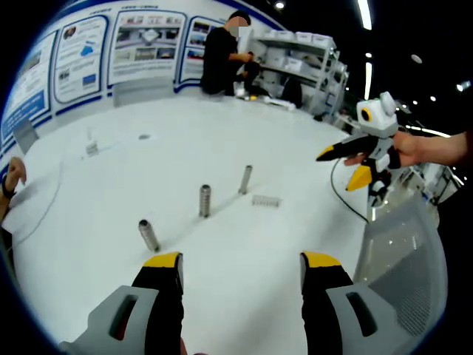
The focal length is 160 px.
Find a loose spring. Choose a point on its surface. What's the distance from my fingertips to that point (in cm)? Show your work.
Where the fingertips would meet: at (243, 254), depth ~ 11.6 cm
Loose spring: at (266, 200), depth ~ 28.4 cm
Ahead = object depth - fingertip depth = 28.4 - 11.6 = 16.8 cm
Right of the fingertips ~ 4.6 cm
Down from the fingertips ~ -2.4 cm
Straight-line distance = sqrt(ahead**2 + right**2 + down**2) = sqrt(16.8**2 + 4.6**2 + (-2.4)**2) = 17.6 cm
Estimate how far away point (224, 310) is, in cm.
13.1
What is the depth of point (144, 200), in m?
0.23
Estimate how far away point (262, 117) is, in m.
0.78
